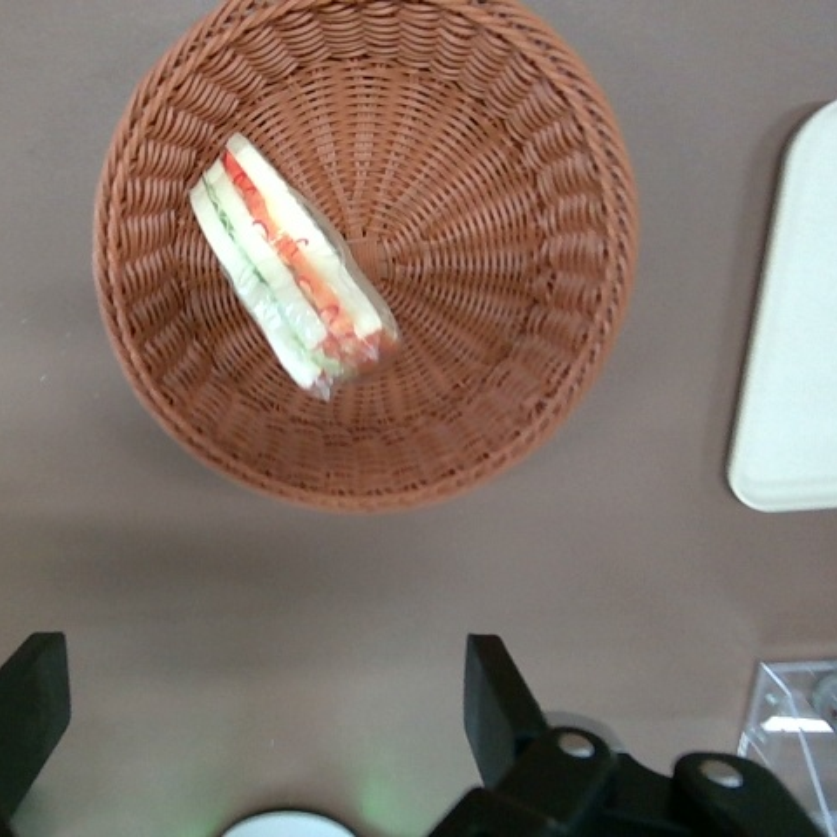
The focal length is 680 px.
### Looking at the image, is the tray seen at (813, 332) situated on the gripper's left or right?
Right

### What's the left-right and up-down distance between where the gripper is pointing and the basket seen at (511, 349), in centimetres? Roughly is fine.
Right 13cm / up 6cm

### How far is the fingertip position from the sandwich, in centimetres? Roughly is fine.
20cm

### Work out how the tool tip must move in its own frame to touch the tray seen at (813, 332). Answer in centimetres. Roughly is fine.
Right 33cm / up 7cm / forward 28cm

